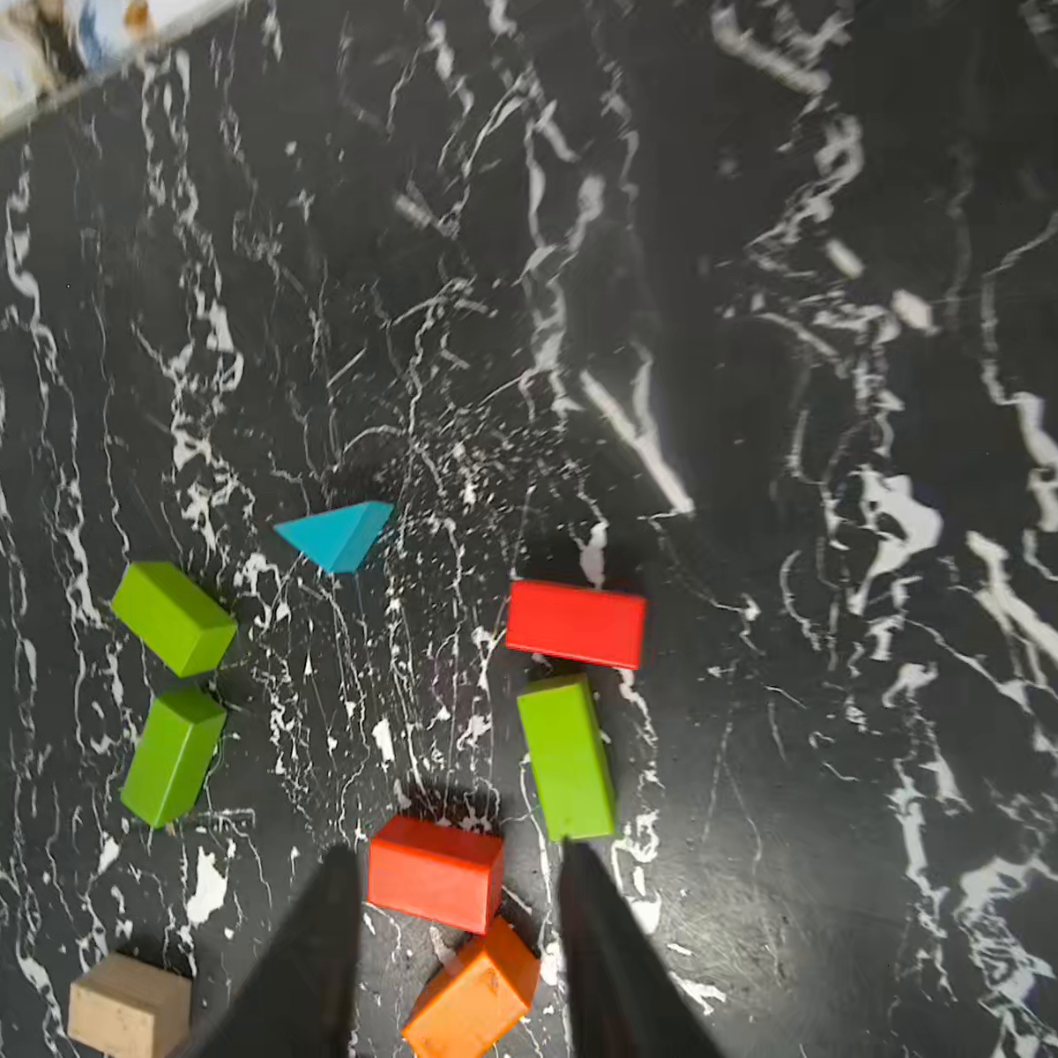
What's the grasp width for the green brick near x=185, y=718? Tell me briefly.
Something like 38 mm.
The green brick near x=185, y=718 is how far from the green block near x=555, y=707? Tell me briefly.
Around 201 mm.
